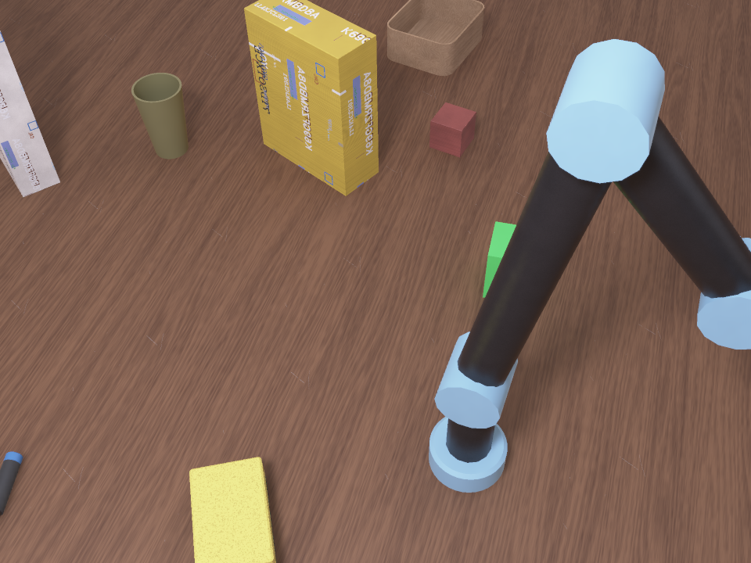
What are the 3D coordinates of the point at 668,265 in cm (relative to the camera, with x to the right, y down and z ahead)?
(36.6, -2.0, 105.8)

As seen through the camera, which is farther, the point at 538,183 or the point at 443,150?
the point at 443,150

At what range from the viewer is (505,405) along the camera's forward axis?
0.926m

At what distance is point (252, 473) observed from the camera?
0.832 m

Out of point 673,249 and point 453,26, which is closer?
point 673,249

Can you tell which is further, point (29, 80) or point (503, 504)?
point (29, 80)

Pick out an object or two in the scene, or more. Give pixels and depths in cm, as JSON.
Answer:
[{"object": "box", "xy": [316, 90], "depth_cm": 105.3}, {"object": "bin", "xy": [436, 28], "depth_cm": 141.0}]

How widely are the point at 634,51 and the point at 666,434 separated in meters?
0.516

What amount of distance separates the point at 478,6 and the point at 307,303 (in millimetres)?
631

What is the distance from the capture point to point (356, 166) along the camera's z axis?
1130 millimetres

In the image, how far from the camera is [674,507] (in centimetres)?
84.5

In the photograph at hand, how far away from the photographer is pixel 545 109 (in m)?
1.267

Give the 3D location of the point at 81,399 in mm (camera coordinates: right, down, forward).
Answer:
(-326, 132, 940)

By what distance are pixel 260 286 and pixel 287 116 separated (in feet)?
0.809

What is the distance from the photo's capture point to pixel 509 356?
2.300 feet

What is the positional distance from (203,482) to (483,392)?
0.967ft

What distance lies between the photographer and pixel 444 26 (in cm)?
141.4

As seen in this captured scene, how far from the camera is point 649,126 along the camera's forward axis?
1.597 feet
